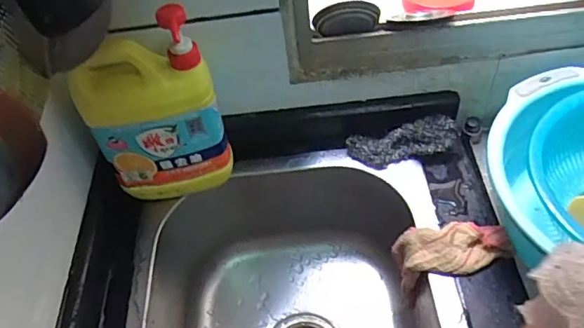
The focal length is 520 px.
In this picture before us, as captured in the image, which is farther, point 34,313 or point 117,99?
point 34,313

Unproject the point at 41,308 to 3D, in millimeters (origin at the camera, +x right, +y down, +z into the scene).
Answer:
(-331, 192, 687)

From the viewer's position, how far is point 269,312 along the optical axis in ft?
2.543

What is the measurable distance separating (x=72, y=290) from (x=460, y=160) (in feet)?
1.622

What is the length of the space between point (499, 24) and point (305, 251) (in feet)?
1.413

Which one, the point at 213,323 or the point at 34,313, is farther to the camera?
the point at 213,323

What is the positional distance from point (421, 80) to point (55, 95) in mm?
445

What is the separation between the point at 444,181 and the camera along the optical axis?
0.663 m

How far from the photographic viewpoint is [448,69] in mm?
661

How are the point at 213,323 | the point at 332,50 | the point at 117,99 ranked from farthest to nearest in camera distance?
the point at 213,323 > the point at 332,50 > the point at 117,99

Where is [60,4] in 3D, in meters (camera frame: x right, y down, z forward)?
(-0.177, -0.122, 0.396)

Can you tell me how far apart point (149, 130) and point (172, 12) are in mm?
137

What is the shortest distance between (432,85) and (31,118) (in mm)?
482

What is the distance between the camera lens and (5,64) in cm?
47.9

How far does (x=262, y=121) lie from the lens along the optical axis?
691mm

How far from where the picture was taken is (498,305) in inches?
21.81

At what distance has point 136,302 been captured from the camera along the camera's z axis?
1.976ft

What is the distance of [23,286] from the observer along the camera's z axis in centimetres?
67.7

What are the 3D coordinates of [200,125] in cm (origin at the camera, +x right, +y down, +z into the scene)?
(-10.4, -4.3, 58.9)

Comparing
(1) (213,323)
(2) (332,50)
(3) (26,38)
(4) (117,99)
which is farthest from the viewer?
(1) (213,323)

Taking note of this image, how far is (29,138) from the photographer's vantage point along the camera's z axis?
15.20 inches

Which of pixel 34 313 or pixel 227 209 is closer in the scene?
pixel 34 313

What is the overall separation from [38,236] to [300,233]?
14.59 inches
